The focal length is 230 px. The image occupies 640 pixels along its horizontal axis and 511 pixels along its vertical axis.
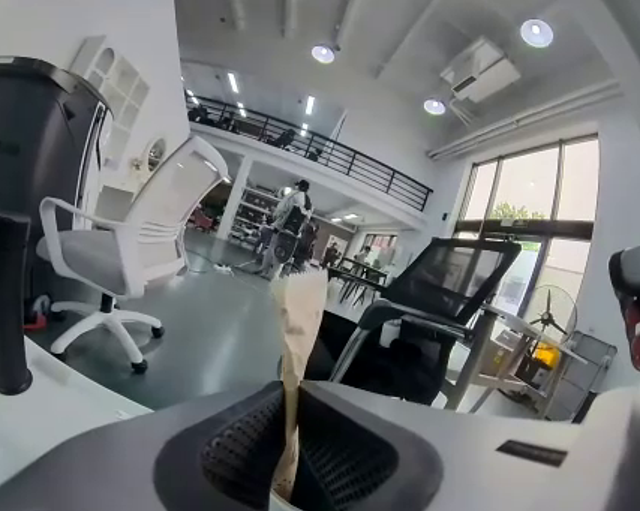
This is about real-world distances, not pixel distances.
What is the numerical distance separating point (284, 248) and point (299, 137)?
14.626ft

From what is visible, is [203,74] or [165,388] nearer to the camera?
[165,388]

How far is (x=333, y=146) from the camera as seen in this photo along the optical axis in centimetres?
588.6

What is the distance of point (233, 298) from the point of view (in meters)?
1.902

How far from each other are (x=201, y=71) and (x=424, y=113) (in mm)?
6887

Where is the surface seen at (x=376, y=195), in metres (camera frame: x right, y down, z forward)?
(1.508, -1.582, 5.902)

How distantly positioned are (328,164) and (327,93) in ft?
6.660

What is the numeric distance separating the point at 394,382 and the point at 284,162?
5732mm

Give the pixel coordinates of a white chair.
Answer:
(114, 262)

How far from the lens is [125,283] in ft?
1.646

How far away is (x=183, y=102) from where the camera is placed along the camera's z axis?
2.972 meters

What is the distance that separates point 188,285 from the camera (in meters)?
1.769

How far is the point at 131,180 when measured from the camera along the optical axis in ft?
7.489

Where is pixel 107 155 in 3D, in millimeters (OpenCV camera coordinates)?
(-2179, -1114, 1682)

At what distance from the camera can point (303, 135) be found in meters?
5.973

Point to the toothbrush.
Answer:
[297, 330]

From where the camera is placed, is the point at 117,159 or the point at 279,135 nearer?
the point at 117,159

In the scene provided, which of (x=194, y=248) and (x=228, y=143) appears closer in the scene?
(x=194, y=248)

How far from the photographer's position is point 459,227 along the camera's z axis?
524.1 centimetres
